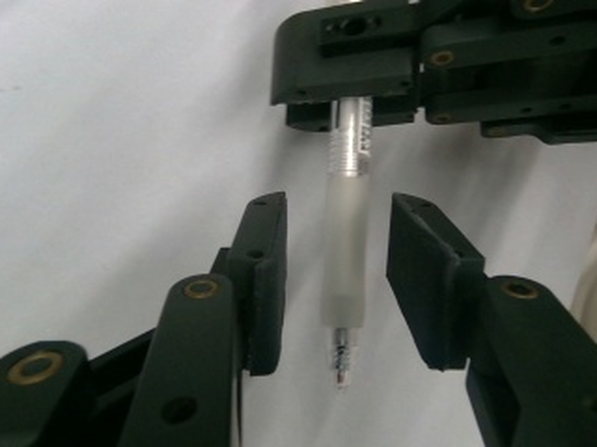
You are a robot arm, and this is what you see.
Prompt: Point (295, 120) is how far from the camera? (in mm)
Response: Depth: 129 millimetres.

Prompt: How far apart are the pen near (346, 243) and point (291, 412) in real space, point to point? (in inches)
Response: Looks like 2.7 inches.

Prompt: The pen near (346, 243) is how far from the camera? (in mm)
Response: It's 99 millimetres away.

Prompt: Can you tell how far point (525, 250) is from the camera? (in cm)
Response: Approximately 17.8 centimetres.

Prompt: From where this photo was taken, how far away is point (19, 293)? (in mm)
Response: Around 115 millimetres.

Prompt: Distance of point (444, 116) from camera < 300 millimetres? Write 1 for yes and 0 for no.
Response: 1

